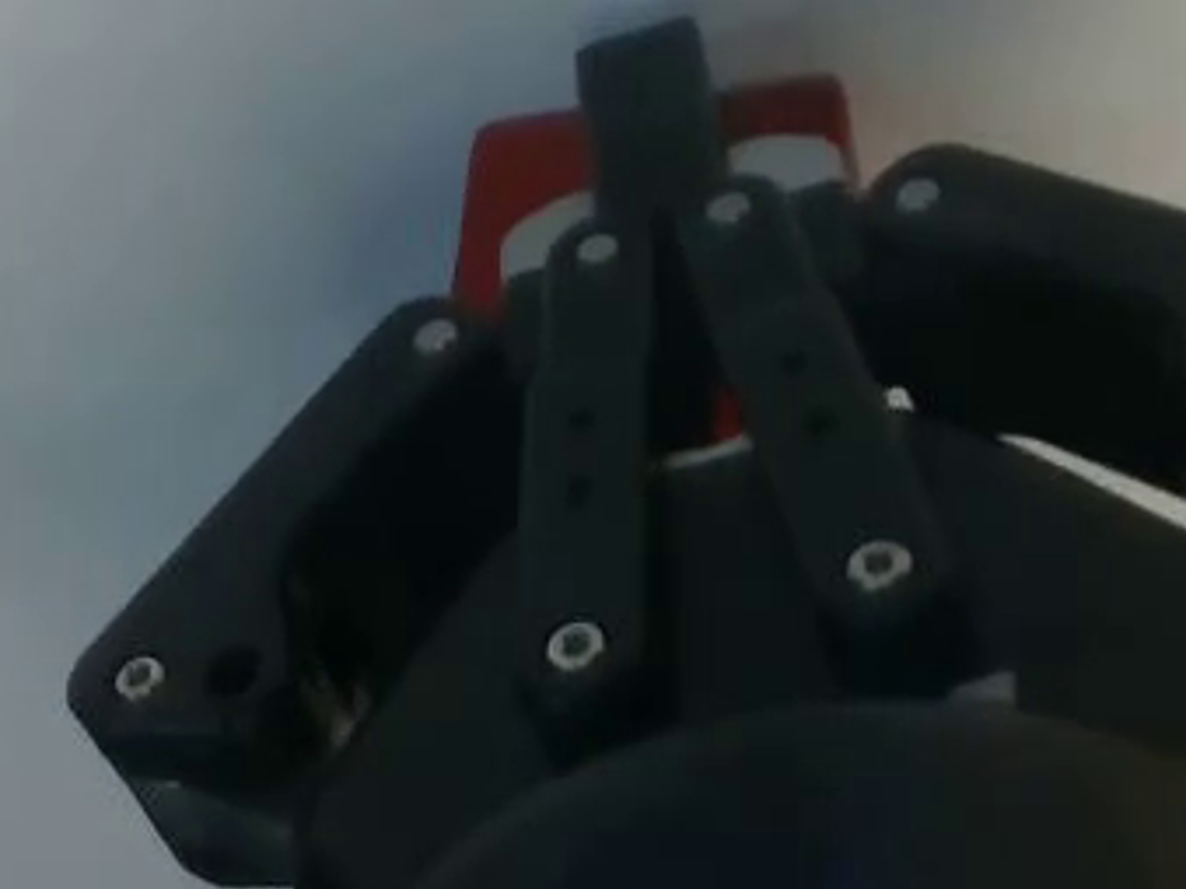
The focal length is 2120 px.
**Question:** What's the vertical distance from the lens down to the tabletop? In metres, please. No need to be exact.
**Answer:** 0.21

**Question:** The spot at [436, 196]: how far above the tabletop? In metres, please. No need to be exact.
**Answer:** 0.00

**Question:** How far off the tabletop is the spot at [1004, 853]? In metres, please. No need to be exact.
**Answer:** 0.15

